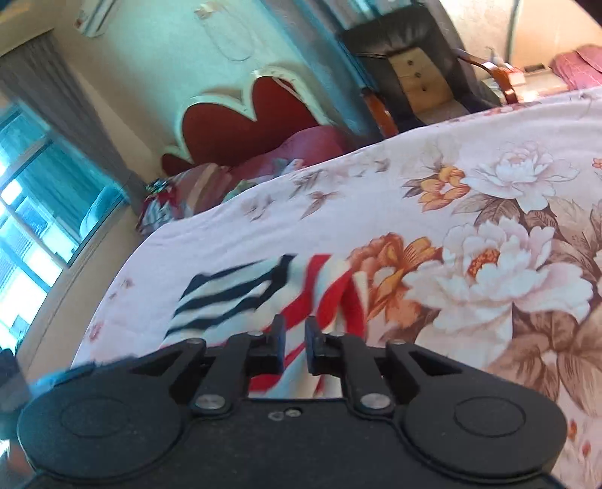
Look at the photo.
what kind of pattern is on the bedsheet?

it has a print of big flowers and leaves.

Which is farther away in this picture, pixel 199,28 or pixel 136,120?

pixel 136,120

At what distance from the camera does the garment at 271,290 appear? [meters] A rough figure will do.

0.2 m

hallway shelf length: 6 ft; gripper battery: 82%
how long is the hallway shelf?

6 ft

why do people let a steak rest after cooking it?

resting helps the meat hold on to more of its juices when you cut it.

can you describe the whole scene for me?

it's a bedroom seen at a tilt, with a black gripper in front of a bed that has a crumpled striped cloth on it. behind the bed there's a red headboard with a pale scalloped edge, some pillows and a chair. bright light comes in through a window on the left.

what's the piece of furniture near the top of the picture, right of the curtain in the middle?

it's a dark office-style chair with wooden armrests.

